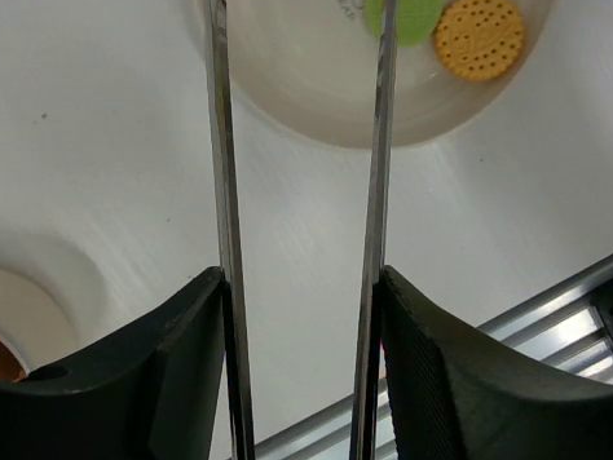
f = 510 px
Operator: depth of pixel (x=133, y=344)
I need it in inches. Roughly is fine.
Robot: approximately 4 in
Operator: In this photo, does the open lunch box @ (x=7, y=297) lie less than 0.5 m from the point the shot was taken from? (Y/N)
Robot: Y
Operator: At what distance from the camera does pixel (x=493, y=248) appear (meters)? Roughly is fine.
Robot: approximately 0.34 m
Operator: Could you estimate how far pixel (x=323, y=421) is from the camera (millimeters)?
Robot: approximately 370 mm
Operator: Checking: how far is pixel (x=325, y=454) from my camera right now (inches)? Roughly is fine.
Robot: approximately 15 in
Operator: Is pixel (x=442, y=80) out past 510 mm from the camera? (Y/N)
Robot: N
